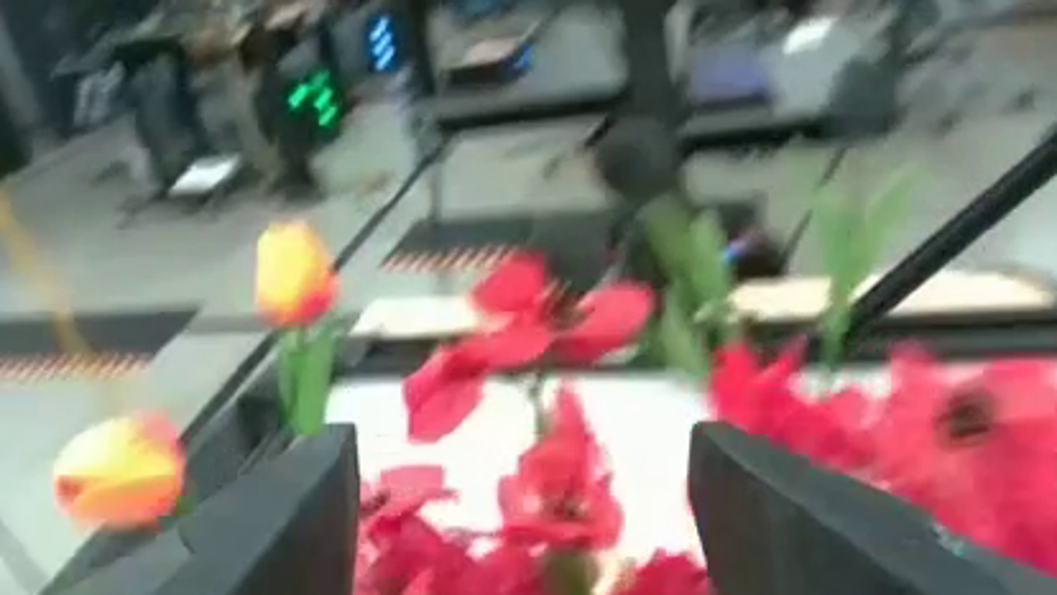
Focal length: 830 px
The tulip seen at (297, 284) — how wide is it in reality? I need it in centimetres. 4
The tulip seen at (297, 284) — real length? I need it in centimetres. 5
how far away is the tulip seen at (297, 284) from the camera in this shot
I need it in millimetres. 375
